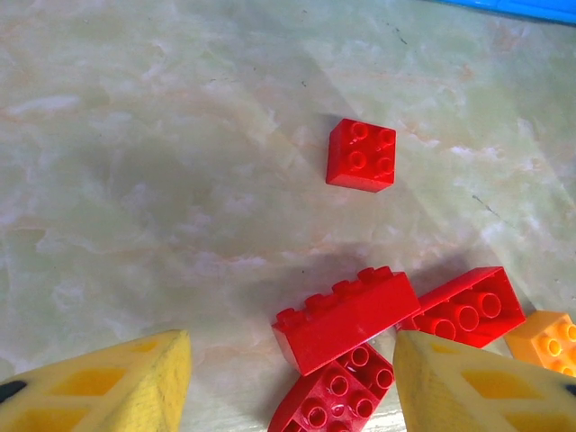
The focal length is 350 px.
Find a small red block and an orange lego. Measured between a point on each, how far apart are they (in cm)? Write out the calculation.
Small red block: at (363, 148), depth ≈ 18.5 cm
Orange lego: at (543, 342), depth ≈ 19.1 cm
Gap in the image plane ≈ 14.5 cm
Depth gap = 19.1 - 18.5 = 0.6 cm
Distance = √(gap in the image plane² + depth gap²) = √(14.5² + 0.6²) = 14.5 cm
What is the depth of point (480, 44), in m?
0.245
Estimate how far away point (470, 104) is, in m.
0.233
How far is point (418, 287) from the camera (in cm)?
20.1
